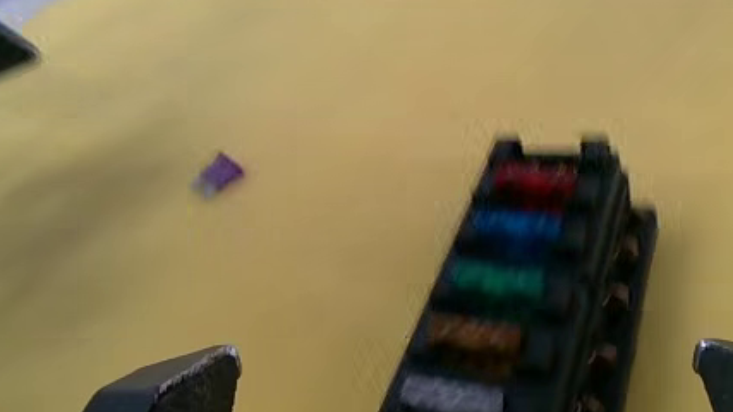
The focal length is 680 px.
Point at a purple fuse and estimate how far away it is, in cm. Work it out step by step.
Pixel: (225, 169)
Edge pixels: (203, 195), (233, 162)
Apparent size = √((233 - 203)² + (195 - 162)²) = 45 px
Physical size ≈ 1.7 cm
Depth = focal length × physical size / apparent size = 680 × 1.7 / 45 = 25.7 cm
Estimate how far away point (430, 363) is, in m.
0.137
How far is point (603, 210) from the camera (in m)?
0.146
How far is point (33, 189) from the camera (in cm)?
28.4
